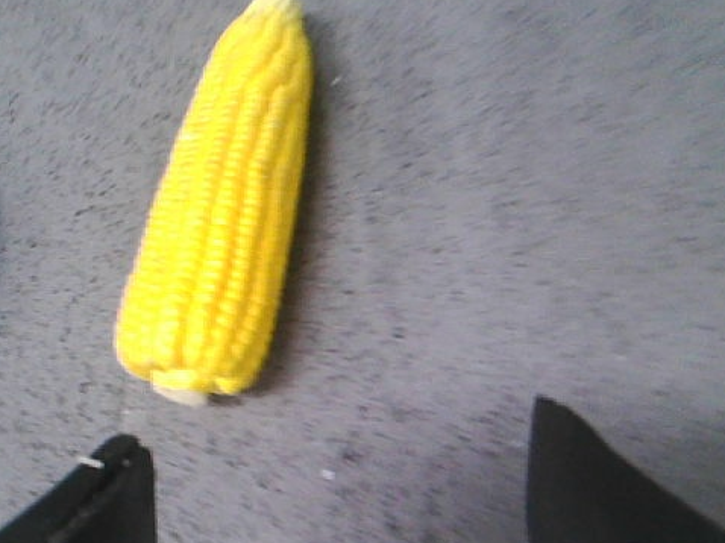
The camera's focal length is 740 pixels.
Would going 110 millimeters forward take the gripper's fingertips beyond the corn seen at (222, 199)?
no
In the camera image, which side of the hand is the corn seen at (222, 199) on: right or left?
left
